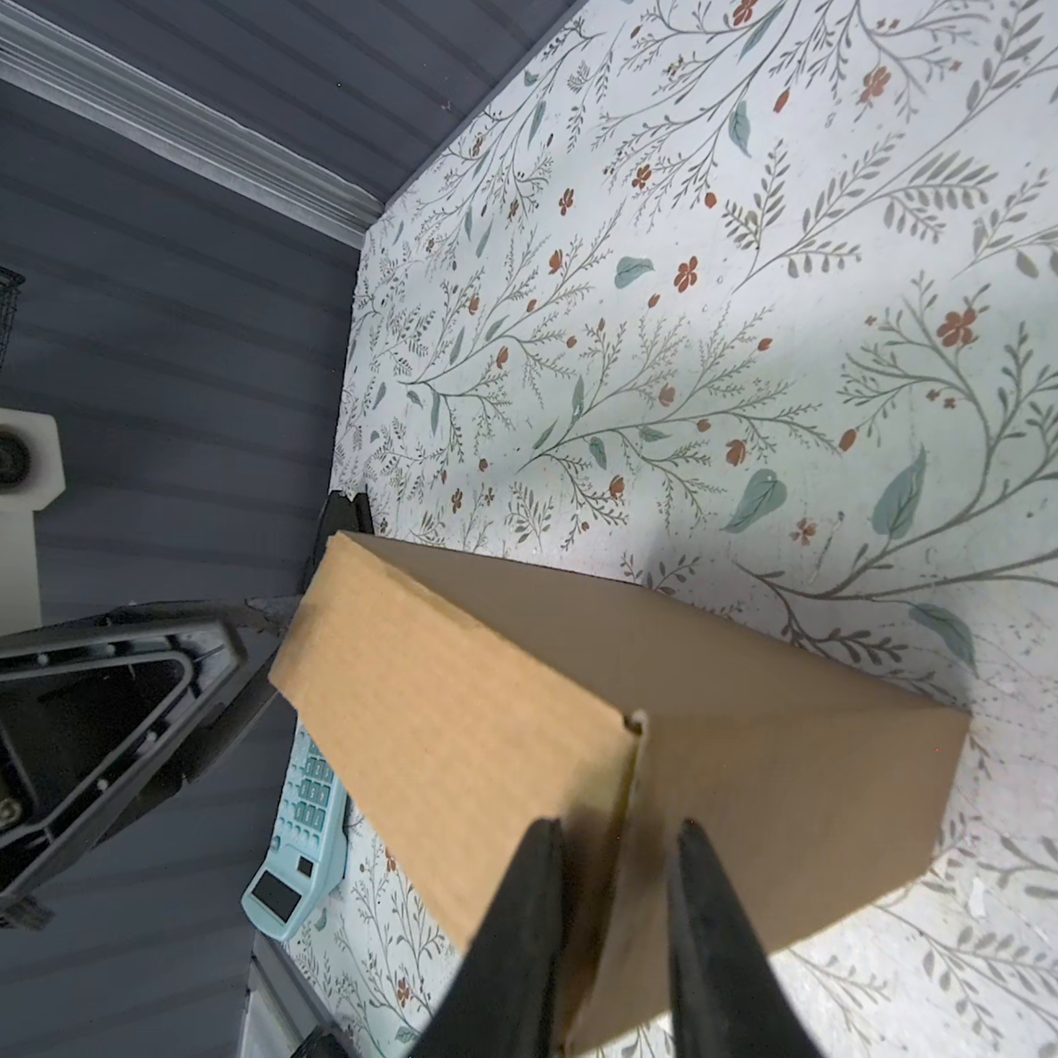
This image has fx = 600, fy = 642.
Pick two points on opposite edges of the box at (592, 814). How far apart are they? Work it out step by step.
Physical size ≈ 16.6 cm
Edge pixels: (285, 694), (846, 913)
Apparent size = sqrt((846 - 285)^2 + (913 - 694)^2) = 602 px
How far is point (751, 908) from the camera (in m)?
0.12
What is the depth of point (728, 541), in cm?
26.9
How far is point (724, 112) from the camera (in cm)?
31.2
